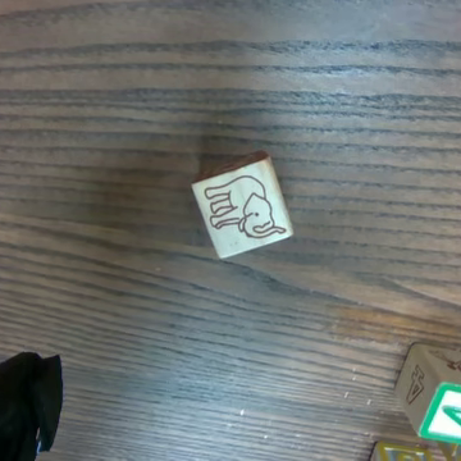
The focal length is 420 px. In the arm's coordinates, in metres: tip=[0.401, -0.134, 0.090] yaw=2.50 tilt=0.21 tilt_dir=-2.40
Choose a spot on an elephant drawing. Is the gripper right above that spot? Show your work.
Elephant drawing: pixel (247, 215)
Spot straight below the gripper: (241, 253)
Gap right in the image ≈ 0.002 m
Gap up in the image ≈ 0.024 m
Image right, in the arm's axes = (cos(yaw), sin(yaw)) = (cos(2.50), sin(2.50)) = (-0.801, 0.598)
Image up, in the arm's axes = (-sin(yaw), cos(yaw)) = (-0.598, -0.801)
Move = gap right × image right + gap up × image up = 0.002 × (-0.801, 0.598) + 0.024 × (-0.598, -0.801) = (-0.016, -0.018) m
Goal = tip + move = (0.401, -0.134) + (-0.016, -0.018) = (0.385, -0.152) m
Distance to move = √((-0.016)² + (-0.018)²) = 0.024 m
Lined up (within 0.02 m)? 0.024 ≥ 0.02, so no
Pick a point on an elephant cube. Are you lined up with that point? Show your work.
Elephant cube: pixel (237, 191)
Spot straight below the gripper: (241, 253)
Gap right in the image ≈ -0.002 m
Gap up in the image ≈ 0.032 m
Image right, in the arm's axes = (cos(yaw), sin(yaw)) = (cos(2.50), sin(2.50)) = (-0.801, 0.598)
Image up, in the arm's axes = (-sin(yaw), cos(yaw)) = (-0.598, -0.801)
Move = gap right × image right + gap up × image up = -0.002 × (-0.801, 0.598) + 0.032 × (-0.598, -0.801) = (-0.018, -0.027) m
Goal = tip + move = (0.401, -0.134) + (-0.018, -0.027) = (0.383, -0.161) m
Distance to move = √((-0.018)² + (-0.027)²) = 0.032 m
Lined up (within 0.02 m)? 0.032 ≥ 0.02, so no
